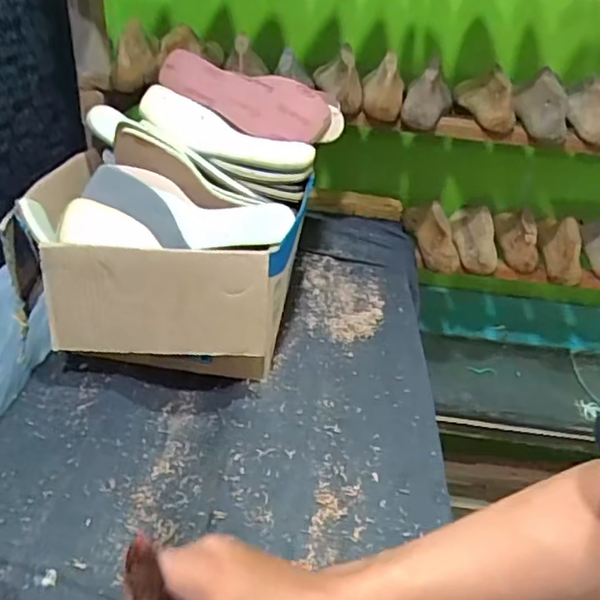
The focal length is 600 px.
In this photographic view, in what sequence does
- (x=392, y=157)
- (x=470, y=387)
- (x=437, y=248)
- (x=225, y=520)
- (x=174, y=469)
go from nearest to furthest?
(x=225, y=520)
(x=174, y=469)
(x=437, y=248)
(x=470, y=387)
(x=392, y=157)

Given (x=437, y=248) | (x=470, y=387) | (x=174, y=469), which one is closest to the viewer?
(x=174, y=469)

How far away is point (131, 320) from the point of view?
62.9 cm

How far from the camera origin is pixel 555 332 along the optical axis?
1.36 m

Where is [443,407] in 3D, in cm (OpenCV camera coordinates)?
(26.9, 20.1, 112.3)

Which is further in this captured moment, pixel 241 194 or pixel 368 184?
pixel 368 184

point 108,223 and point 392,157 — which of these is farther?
point 392,157

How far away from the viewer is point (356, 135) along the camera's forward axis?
1200 mm

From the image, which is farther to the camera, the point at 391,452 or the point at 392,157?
the point at 392,157

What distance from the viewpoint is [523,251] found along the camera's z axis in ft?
3.36

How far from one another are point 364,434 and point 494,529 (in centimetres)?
28.6

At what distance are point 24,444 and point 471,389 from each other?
822 mm

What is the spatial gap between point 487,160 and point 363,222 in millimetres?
393

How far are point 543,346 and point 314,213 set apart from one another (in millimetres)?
599

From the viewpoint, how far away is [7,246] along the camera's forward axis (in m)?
0.65

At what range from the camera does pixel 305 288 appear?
0.89 metres

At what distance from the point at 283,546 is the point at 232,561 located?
0.15 m

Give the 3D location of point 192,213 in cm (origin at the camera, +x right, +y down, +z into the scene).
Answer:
(-12.9, -10.5, 72.4)

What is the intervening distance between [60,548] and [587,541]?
0.42 meters

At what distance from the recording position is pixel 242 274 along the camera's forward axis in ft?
2.02

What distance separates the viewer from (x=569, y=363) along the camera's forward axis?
49.37 inches

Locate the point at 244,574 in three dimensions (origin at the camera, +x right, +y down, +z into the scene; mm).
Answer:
(-36, 176, 387)

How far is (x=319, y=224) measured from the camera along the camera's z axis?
3.492 feet
